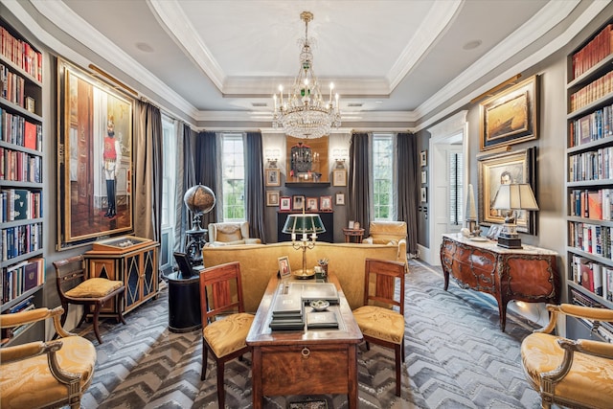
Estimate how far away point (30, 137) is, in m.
2.432
